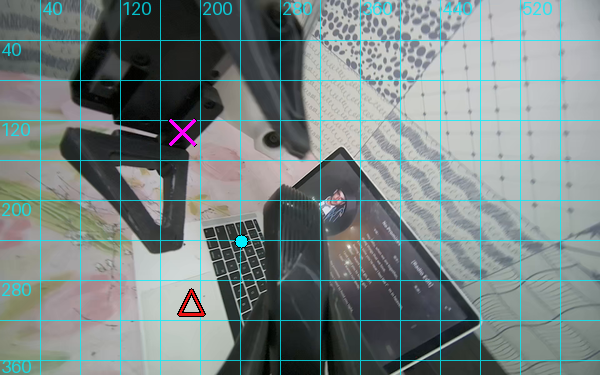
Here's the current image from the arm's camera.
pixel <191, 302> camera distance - 275 mm.
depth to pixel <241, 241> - 371 mm.
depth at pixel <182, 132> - 150 mm.
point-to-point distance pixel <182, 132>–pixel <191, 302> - 226 mm.
